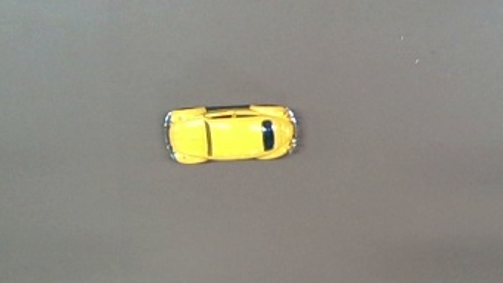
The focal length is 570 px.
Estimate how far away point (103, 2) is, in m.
0.47
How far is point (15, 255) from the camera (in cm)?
52.1
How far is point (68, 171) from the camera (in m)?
0.50
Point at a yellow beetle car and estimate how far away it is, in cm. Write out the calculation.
Pixel: (201, 134)
Endpoints: (166, 136), (297, 129)
Size in pixels = √((297 − 166)² + (136 − 129)²) = 131 px
True size ≈ 11.1 cm
Depth = focal length × true size / size in pixels = 570 × 11.1 / 131 = 48.3 cm
